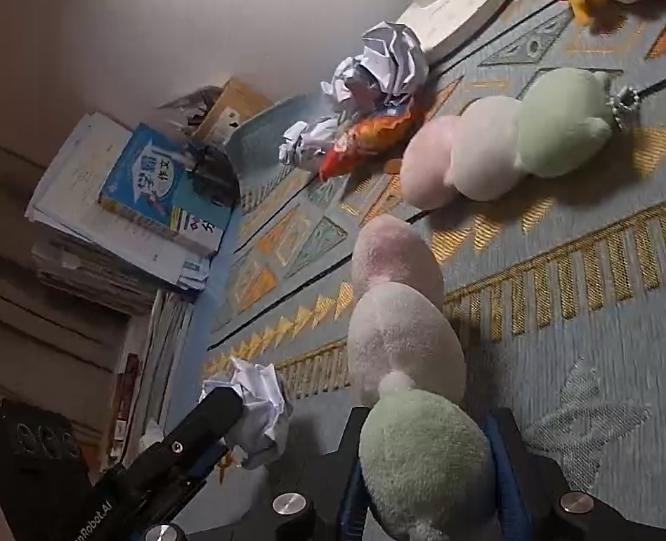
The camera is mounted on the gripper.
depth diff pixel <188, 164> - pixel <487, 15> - 33 cm.
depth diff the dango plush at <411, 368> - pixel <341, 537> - 5 cm.
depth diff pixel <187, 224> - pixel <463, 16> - 36 cm.
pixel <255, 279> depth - 43 cm.
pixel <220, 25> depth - 47 cm.
